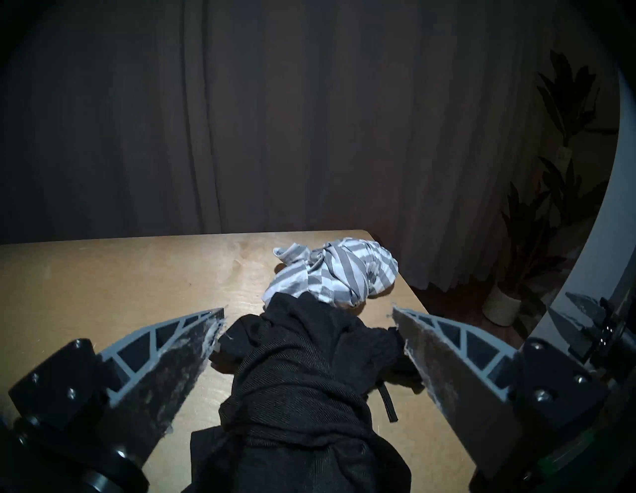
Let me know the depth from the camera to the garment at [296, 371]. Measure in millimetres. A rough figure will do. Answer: 201
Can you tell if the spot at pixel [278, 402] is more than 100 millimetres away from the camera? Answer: Yes
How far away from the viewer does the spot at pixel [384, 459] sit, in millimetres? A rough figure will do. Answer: 148
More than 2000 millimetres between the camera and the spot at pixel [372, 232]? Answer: No
